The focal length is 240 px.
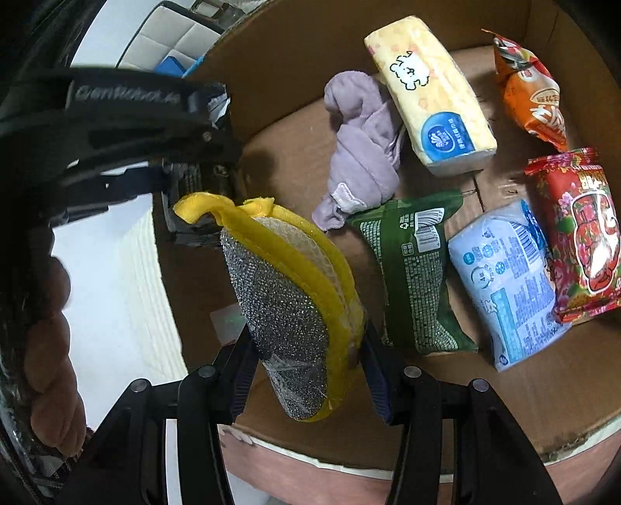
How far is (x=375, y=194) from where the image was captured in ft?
0.442

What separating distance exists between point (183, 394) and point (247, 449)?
427 millimetres

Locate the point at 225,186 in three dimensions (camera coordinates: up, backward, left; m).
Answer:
(0.049, -0.143, 0.053)

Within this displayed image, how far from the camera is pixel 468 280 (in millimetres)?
113

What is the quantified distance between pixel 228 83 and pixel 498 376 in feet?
0.879

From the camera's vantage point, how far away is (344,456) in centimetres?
9.7

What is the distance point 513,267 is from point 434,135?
84 mm

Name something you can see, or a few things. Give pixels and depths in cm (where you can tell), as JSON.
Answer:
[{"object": "yellow-edged silver scrubbing sponge", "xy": [287, 298], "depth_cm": 8.3}, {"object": "lilac cloth", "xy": [361, 147], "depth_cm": 12.8}, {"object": "yellow tissue pack", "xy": [431, 89], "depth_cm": 8.4}, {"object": "red packet", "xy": [578, 233]}, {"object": "orange packet", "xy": [531, 105]}, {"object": "green packet", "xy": [415, 275]}]

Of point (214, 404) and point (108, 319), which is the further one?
point (108, 319)

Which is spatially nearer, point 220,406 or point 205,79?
point 220,406

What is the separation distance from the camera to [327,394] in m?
0.099

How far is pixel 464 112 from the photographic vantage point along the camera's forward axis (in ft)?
0.265

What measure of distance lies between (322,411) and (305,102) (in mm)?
218

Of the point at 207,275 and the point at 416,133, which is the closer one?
the point at 416,133

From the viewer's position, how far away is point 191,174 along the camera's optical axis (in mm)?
122

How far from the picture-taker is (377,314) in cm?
17.8

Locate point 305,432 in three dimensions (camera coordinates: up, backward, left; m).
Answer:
(-0.107, -0.125, 0.002)

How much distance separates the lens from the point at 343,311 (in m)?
0.086
